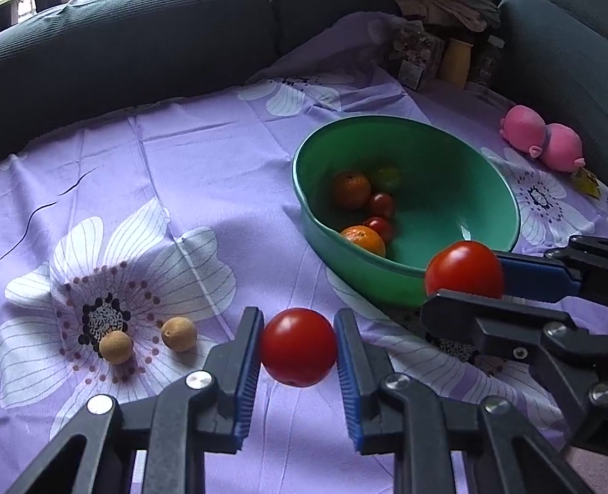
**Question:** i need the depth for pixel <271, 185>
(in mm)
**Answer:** 350

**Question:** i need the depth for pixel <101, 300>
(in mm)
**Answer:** 230

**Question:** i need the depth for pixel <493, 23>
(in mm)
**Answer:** 559

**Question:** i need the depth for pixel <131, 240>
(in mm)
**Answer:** 262

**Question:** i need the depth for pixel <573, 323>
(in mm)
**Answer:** 76

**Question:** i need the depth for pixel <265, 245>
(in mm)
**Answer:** 268

